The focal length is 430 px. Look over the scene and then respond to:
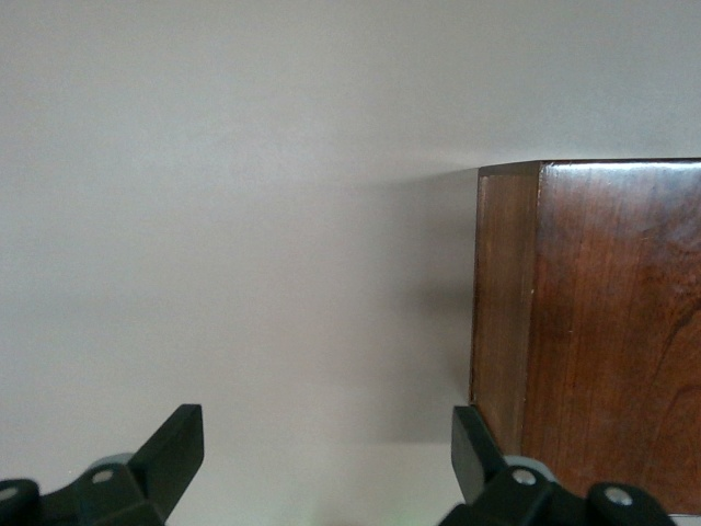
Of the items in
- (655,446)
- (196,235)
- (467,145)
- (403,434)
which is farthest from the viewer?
(403,434)

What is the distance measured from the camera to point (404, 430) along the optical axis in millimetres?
643

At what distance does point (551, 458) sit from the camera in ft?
1.342

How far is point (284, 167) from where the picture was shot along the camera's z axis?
0.573 m

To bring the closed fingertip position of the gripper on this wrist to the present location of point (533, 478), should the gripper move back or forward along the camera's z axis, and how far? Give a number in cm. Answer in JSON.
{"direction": "back", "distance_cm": 6.1}

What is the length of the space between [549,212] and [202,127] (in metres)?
0.447

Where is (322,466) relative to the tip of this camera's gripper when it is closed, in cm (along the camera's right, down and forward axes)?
(-3.9, 24.8, 49.7)

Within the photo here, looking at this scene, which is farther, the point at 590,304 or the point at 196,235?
the point at 196,235

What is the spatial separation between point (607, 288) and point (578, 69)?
0.319 meters

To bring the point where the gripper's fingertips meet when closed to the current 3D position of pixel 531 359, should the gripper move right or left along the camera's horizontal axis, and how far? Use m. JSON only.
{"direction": "right", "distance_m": 0.174}

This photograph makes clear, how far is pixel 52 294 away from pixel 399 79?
583mm

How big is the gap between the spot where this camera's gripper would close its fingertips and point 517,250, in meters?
0.317

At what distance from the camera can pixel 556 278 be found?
37.4cm

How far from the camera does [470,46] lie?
53.4 centimetres

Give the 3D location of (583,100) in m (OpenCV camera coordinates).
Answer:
(0.295, -0.215, 0.541)

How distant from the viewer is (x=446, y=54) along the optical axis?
1.762ft

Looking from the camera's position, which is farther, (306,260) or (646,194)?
(306,260)

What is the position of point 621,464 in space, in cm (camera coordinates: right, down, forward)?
(25.9, 19.0, 40.7)

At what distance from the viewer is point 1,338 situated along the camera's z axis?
2.092 feet

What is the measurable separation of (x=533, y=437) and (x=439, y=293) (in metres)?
0.237

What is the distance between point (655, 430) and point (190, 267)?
58.1 cm

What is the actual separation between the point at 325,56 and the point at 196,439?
51.7 cm

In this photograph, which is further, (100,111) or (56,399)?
(56,399)

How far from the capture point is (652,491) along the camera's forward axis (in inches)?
16.22

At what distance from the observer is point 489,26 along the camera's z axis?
20.82 inches

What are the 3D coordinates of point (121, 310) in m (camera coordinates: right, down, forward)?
(-0.344, 0.063, 0.623)

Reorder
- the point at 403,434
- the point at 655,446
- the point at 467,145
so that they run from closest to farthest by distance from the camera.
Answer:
the point at 655,446
the point at 467,145
the point at 403,434
